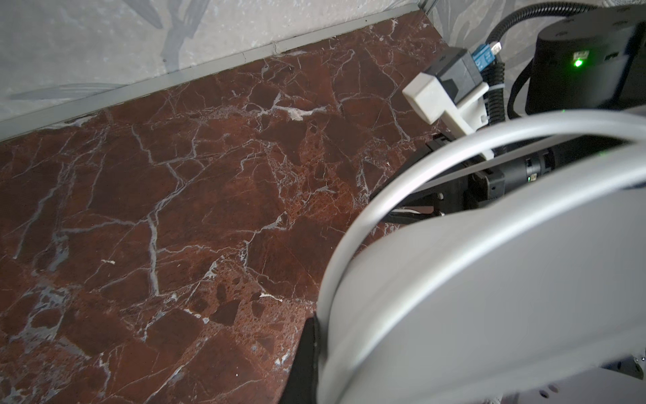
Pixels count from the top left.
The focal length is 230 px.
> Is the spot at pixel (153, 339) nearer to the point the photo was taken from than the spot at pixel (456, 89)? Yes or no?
No
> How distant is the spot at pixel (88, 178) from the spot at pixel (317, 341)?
About 31.3 cm
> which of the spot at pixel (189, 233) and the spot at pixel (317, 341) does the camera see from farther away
The spot at pixel (189, 233)
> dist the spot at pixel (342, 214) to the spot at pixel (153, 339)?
About 24.9 cm
